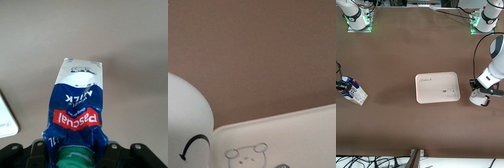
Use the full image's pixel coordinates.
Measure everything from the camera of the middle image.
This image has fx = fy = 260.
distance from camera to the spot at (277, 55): 38 cm.
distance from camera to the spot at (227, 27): 36 cm.
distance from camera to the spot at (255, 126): 36 cm.
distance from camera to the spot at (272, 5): 39 cm.
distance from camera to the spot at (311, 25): 40 cm.
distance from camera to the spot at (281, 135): 37 cm.
